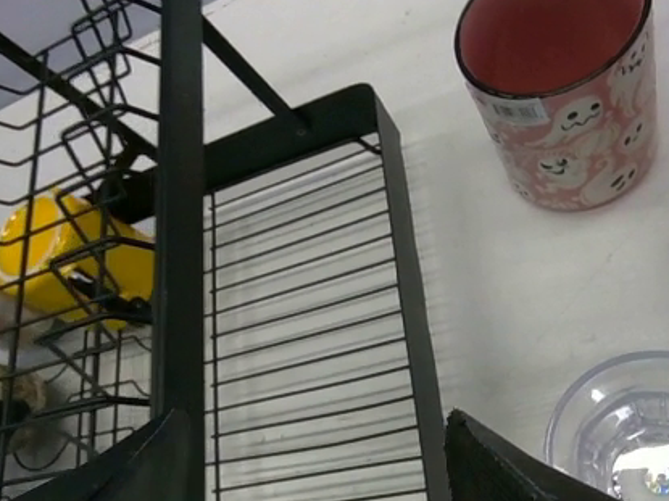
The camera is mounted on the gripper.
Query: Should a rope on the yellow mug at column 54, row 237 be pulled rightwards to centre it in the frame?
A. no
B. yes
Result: B.
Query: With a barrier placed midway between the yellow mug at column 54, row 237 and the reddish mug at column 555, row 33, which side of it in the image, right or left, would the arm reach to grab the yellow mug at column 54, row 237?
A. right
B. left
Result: B.
